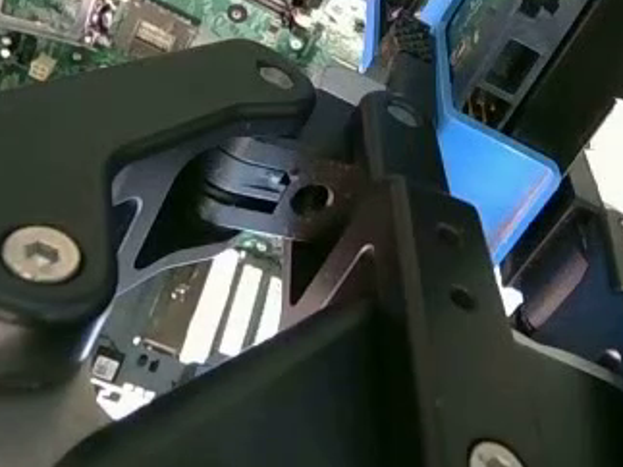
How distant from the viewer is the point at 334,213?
4.50 inches

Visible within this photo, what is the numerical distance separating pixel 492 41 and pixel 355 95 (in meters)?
0.03

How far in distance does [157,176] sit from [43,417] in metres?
0.03

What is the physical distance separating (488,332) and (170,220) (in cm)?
5.2

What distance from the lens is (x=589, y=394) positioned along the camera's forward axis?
0.09 m

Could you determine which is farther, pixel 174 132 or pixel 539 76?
pixel 539 76

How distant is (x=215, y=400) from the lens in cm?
6.8

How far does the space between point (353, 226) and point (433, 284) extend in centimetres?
2.2

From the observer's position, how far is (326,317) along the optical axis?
0.08 metres

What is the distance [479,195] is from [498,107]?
16 mm

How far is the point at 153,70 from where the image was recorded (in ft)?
0.32

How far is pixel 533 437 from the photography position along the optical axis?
6.9 cm

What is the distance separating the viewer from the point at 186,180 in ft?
0.35

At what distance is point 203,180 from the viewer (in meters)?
0.11

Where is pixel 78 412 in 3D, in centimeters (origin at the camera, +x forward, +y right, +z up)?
(7.1, -2.0, -1.5)

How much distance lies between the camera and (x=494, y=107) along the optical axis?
0.424ft

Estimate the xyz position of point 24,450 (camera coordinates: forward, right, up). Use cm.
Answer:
(6.7, -2.3, -1.7)

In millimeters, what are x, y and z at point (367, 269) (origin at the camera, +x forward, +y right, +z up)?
(92, 7, -4)

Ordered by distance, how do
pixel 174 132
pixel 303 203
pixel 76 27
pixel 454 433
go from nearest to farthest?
pixel 454 433 → pixel 174 132 → pixel 303 203 → pixel 76 27

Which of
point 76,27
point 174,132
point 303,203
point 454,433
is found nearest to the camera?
point 454,433

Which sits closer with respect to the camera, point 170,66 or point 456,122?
point 170,66

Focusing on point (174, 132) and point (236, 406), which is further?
point (174, 132)
